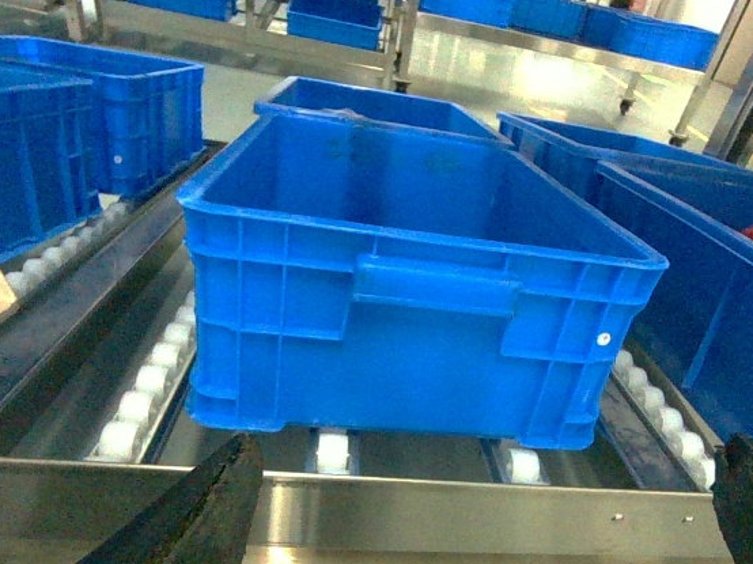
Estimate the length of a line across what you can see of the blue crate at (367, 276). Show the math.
Real size: about 29.9 cm
Edges: (196, 267), (649, 293)
Size in the image = sqrt((649 - 196)^2 + (293 - 267)^2) = 454 px
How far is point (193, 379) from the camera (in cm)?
37.7
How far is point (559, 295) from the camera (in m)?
0.359
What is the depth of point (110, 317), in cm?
52.6
